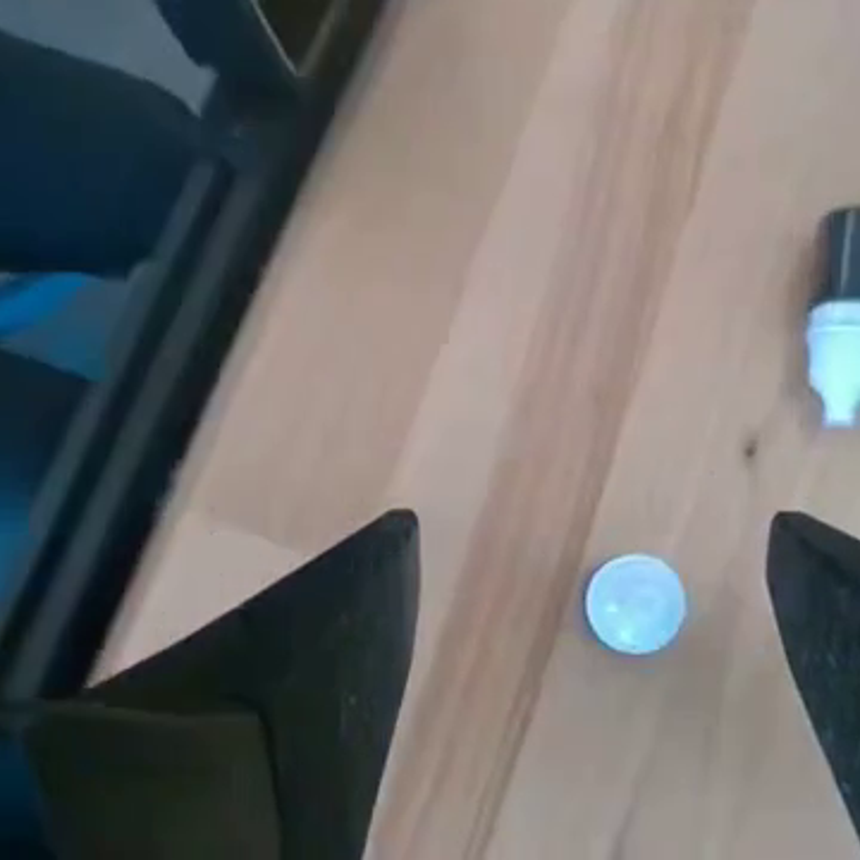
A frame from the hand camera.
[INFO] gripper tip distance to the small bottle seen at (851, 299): 9.4 centimetres
